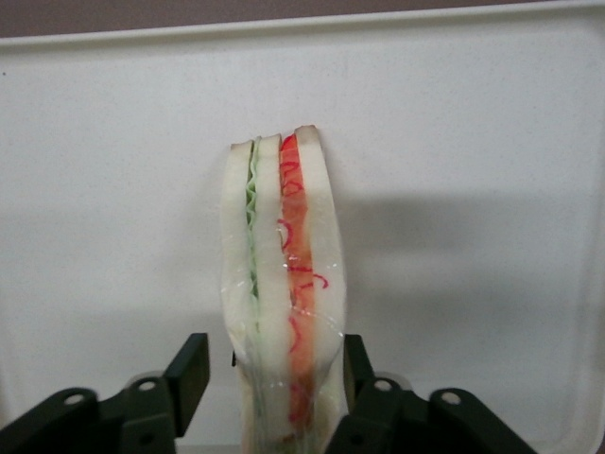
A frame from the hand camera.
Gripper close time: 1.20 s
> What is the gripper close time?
1.20 s
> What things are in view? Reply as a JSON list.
["sandwich", "tray", "gripper fingers"]
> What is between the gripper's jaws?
A wrapped sandwich is between the gripper's jaws.
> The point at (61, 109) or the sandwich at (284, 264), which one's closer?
sandwich at (284, 264)
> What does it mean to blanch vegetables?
Boil briefly, then cool in ice water.
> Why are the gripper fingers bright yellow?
They aren't yellow; they're black.
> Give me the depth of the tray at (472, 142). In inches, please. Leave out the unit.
7.5
